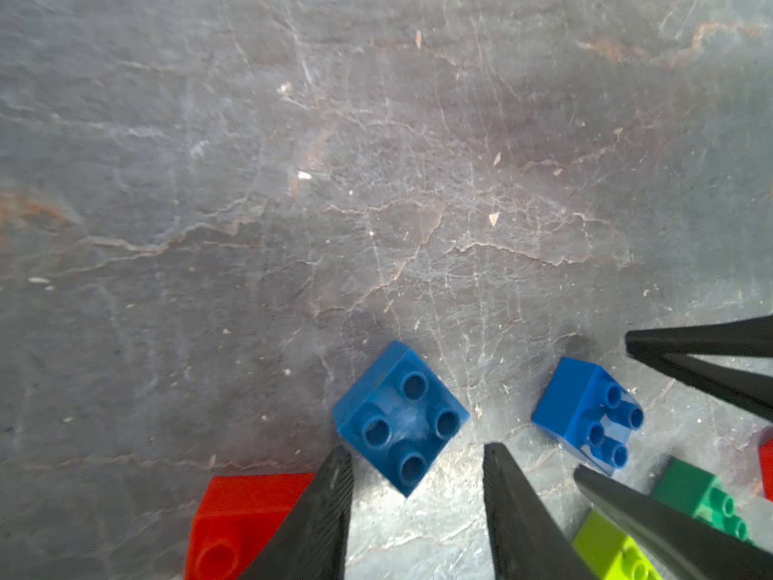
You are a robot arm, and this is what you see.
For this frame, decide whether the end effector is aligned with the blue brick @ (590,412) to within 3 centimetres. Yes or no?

No.

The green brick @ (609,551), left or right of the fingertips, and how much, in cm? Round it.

Looks like 8 centimetres right.

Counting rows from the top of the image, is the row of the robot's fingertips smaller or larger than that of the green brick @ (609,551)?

The row number is smaller for the robot's fingertips.

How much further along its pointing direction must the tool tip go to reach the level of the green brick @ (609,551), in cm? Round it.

Roughly 1 centimetre.

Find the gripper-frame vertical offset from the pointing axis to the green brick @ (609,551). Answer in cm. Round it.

Move the gripper 7 centimetres down.

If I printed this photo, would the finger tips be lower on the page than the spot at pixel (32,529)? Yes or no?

No.

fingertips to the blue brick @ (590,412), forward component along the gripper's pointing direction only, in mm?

About 32 millimetres, forward only.

